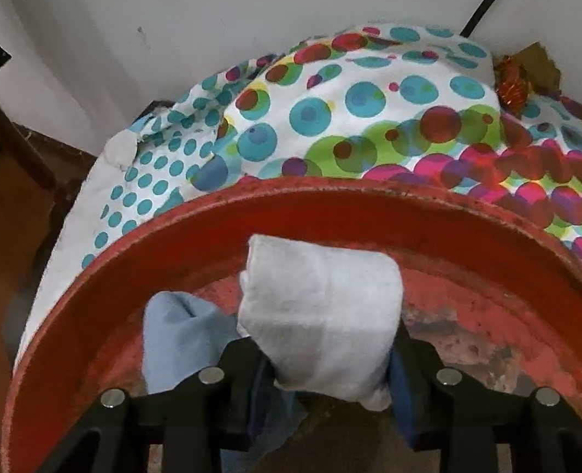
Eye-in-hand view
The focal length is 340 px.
Seen from the camera, the spot at pixel [523, 409] lies at a depth of 5.9 cm.
Between the spot at pixel [271, 84] and the spot at pixel [326, 199], the distance is 12.8 cm.
How much farther the spot at pixel [158, 100] is than the spot at pixel [326, 199] from the camera: 40.7 cm.
Relative to the camera, the spot at pixel [271, 84] sits at a depth of 22.8 cm.
